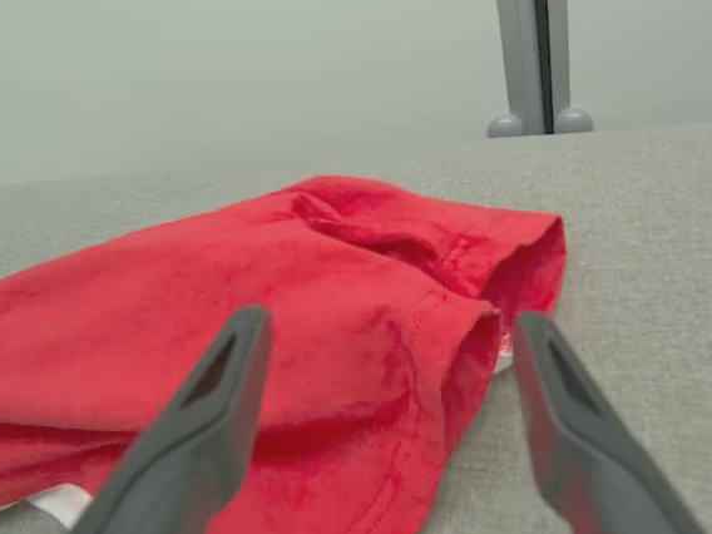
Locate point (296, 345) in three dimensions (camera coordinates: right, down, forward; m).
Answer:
(-0.018, 0.024, 0.187)

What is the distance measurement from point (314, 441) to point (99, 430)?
0.078 m

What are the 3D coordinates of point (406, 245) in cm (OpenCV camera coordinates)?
(1.8, -0.8, 21.8)

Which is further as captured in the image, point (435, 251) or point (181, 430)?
point (435, 251)

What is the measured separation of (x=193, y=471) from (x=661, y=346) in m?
0.186

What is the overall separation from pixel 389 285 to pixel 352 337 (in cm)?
2.2

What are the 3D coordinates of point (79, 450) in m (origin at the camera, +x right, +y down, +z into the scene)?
(-0.097, 0.064, 0.218)

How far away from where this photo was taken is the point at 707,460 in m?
0.173

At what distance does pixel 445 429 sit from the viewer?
0.180 m

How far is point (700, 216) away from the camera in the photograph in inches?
10.49

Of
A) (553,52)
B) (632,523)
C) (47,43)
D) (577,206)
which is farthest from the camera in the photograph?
(47,43)

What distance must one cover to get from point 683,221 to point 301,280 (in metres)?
0.177

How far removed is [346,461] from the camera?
0.182 meters

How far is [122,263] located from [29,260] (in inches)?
7.76

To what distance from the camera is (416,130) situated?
0.705 metres

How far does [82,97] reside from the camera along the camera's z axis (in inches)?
32.71

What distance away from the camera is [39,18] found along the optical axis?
2.546 ft

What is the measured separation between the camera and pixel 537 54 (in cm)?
62.2

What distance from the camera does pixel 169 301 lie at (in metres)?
0.219

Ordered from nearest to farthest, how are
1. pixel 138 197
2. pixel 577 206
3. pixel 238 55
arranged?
pixel 577 206
pixel 138 197
pixel 238 55

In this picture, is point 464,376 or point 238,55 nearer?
point 464,376

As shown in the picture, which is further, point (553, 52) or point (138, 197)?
point (553, 52)

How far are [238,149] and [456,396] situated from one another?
0.675 m
